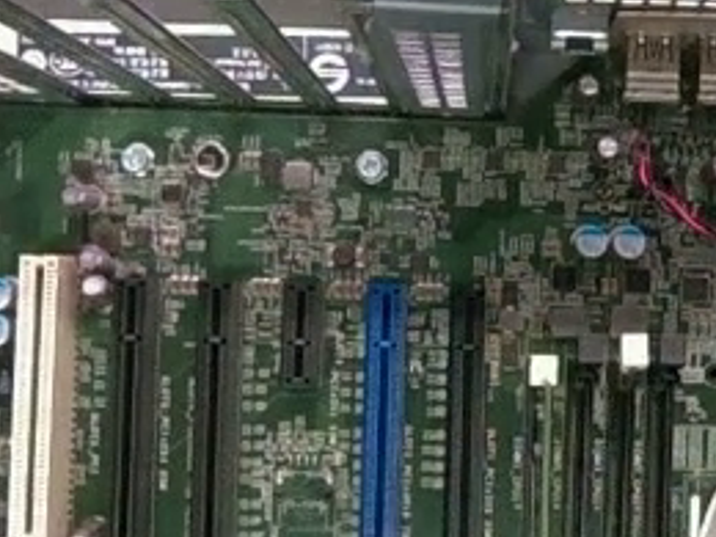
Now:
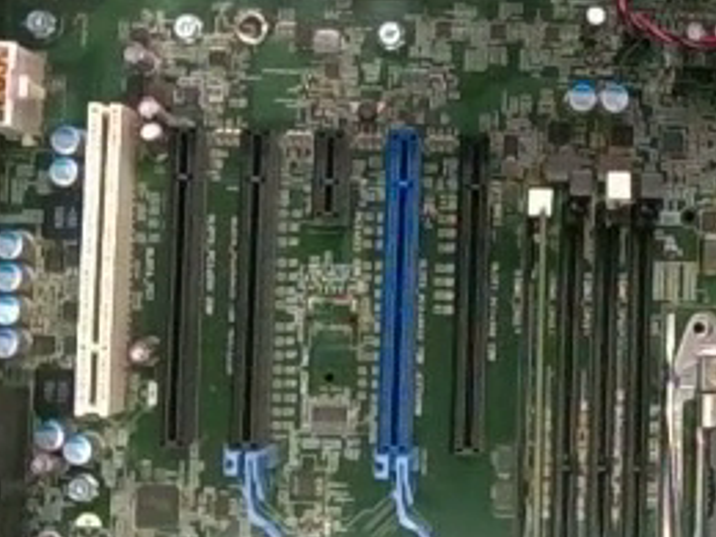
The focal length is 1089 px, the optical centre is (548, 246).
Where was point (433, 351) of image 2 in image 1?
[421, 530]
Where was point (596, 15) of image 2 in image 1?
[608, 145]
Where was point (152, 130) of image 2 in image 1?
[95, 284]
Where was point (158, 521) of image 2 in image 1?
out of view
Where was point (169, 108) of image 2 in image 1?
[116, 253]
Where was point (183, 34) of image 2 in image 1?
[132, 166]
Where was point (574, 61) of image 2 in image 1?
[582, 195]
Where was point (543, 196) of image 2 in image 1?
[548, 364]
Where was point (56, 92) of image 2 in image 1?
out of view
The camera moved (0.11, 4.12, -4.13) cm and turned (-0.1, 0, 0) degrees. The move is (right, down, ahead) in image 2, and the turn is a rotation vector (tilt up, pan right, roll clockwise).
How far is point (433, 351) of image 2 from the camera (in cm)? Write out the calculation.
In image 1: (421, 530)
Lens distortion: small
With the camera's turn undone = (421, 530) rotated by (0.1, 0, 0) degrees = (421, 528)
Shift in y = 528 - 351 = 177 px
Pixels from centre = 528 - 246 = 282 px
Depth = (focal length × move down - pixels from centre × move ahead) / shift = (1089 × 4.12 - 282 × (-4.13)) / 177 = (4486.68 - (-1164.66)) / 177 = 5651.34 / 177 = 31.9 cm
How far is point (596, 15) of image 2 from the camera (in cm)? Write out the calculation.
In image 1: (608, 145)
Lens distortion: small
With the camera's turn undone = (608, 145) rotated by (0.1, 0, 0) degrees = (608, 143)
Shift in y = 143 - 15 = 128 px
Pixels from centre = 143 - 246 = -103 px
Depth = (focal length × move down - pixels from centre × move ahead) / shift = (1089 × 4.12 - (-103) × (-4.13)) / 128 = (4486.68 - 425.39) / 128 = 4061.29 / 128 = 31.7 cm
